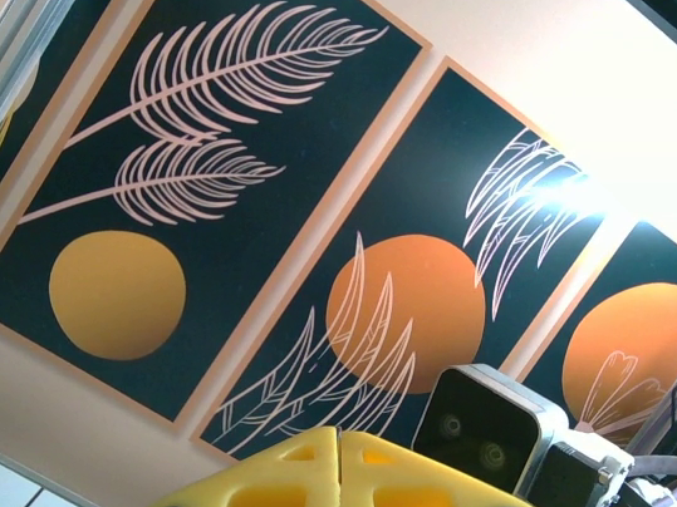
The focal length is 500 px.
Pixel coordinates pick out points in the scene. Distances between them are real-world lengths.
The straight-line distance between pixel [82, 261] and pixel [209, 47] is 13 in.
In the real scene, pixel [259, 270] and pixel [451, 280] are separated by 10 in, point to point.
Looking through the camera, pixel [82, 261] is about 25 in away.
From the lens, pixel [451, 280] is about 27 in away.
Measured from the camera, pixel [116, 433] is 26 in away.
